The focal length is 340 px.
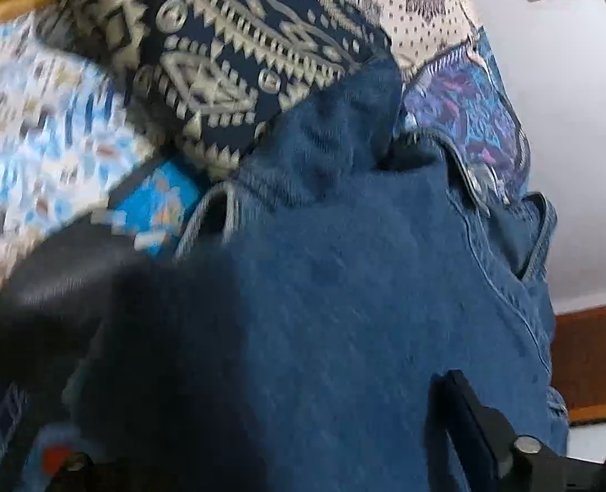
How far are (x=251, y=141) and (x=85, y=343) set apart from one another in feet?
0.316

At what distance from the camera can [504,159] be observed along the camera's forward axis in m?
0.417

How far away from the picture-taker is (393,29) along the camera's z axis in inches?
14.06

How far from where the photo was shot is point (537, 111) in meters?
1.143

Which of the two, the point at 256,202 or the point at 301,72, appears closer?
the point at 256,202

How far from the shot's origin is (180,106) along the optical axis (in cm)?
11.5

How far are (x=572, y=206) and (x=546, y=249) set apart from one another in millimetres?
1631

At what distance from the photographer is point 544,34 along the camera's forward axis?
0.895m

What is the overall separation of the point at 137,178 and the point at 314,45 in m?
0.122

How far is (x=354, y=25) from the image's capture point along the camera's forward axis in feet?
0.778

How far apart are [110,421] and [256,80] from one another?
5.49 inches

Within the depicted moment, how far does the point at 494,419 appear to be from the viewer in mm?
71

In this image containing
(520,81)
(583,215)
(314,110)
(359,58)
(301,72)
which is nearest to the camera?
(314,110)

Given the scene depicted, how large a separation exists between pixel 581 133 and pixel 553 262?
89.9cm

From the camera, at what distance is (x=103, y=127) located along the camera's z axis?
114 mm

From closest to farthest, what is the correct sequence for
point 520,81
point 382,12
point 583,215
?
1. point 382,12
2. point 520,81
3. point 583,215

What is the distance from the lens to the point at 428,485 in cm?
8.3

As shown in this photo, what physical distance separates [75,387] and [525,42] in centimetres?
152.8

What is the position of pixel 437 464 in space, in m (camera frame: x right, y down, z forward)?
(0.041, 0.069, 0.086)

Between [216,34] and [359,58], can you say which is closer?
[216,34]

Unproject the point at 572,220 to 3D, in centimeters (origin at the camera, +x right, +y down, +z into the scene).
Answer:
(142.2, -18.9, 142.0)

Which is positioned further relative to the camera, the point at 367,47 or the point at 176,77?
the point at 367,47

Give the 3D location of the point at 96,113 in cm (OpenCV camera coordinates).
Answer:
(-8.3, -5.5, 11.1)
